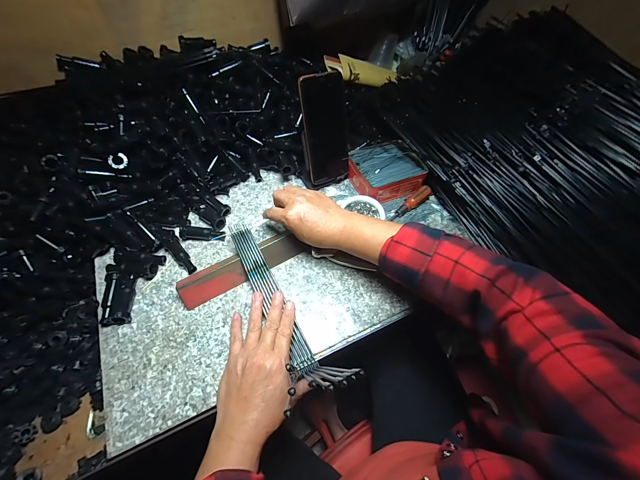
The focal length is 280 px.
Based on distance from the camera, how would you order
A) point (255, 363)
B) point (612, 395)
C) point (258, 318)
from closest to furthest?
point (612, 395)
point (255, 363)
point (258, 318)

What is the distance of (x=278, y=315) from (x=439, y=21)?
73.1 cm

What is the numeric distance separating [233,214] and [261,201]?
54 millimetres

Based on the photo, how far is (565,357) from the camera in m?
0.220

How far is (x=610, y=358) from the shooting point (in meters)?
0.209

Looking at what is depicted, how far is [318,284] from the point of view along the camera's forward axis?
41.2 cm

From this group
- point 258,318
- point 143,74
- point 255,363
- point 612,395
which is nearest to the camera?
point 612,395

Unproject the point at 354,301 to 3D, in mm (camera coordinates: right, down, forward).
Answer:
(49, 89, 401)

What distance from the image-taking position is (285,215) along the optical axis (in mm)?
375

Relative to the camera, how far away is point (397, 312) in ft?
1.299

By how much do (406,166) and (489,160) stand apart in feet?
0.435

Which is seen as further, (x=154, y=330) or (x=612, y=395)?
(x=154, y=330)

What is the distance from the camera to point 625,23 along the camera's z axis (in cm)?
56.6

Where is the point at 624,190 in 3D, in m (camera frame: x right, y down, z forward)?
(0.426, -0.069, 0.389)

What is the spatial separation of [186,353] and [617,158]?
65.7 cm

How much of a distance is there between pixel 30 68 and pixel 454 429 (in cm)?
91.2

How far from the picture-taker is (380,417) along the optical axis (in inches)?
19.96

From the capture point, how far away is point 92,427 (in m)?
0.324

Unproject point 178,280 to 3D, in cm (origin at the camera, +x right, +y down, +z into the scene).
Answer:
(-20.7, 5.9, 40.7)

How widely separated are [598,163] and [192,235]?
2.054 ft

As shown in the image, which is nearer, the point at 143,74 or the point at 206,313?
the point at 206,313

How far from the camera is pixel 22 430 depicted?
1.018ft

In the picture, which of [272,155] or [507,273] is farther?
[272,155]
